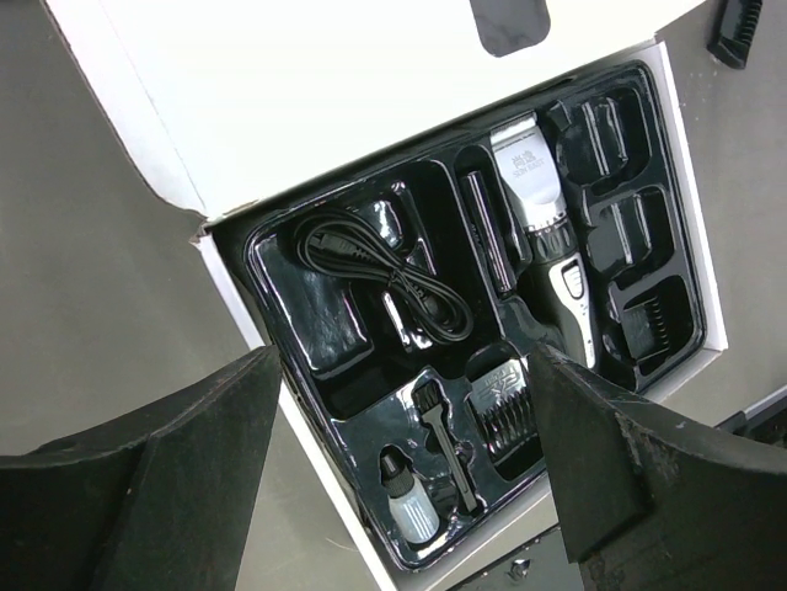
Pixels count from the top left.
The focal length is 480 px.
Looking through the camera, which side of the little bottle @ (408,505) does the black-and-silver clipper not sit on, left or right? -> left
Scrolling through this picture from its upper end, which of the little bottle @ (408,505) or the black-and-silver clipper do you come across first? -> the black-and-silver clipper
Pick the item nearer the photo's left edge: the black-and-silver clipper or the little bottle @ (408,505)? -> the little bottle
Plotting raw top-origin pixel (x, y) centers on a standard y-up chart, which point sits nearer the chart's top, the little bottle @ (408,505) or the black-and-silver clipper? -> the little bottle
